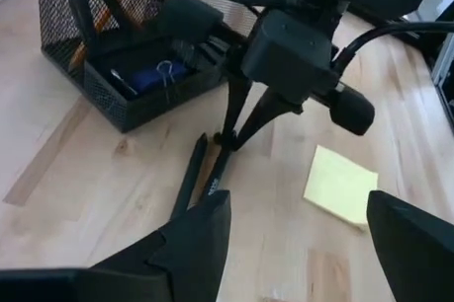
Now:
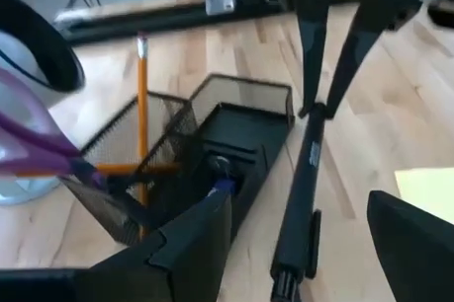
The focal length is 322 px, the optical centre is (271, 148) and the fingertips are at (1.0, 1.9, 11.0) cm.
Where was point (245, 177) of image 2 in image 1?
[199, 72]
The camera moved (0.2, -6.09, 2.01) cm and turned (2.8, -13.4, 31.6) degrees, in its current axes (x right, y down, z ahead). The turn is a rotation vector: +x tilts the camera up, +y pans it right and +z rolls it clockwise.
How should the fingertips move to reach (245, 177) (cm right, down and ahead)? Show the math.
Same point in image 1: (199, 72)
Lens distortion: small
Corrected for the turn = (199, 72) rotated by (-2.8, 13.4, -31.6) degrees = (249, 117)
Shift in y = 117 - 177 = -60 px
Pixels from centre = 117 - 148 = -31 px
Depth = (focal length * move down - pixels from centre * move ahead) / shift = (322 * (-6.09) - (-31) * 2.01) / (-60) = (-1960.98 - (-62.31)) / (-60) = -1898.67 / (-60) = 31.6 cm
Right of the camera = (x - centre x) * depth / focal length = (245 - 271) * 31.6 / 322 = -2.6 cm
Down from the camera = (y - centre y) * depth / focal length = (177 - 148) * 31.6 / 322 = 2.8 cm
Offset = (right, down, depth) - fingertips = (-2.6, 2.8, 31.6) - (1.0, 1.9, 11.0) = (-3.6, 0.9, 20.6) cm
Would closing now pinch that exact spot? no
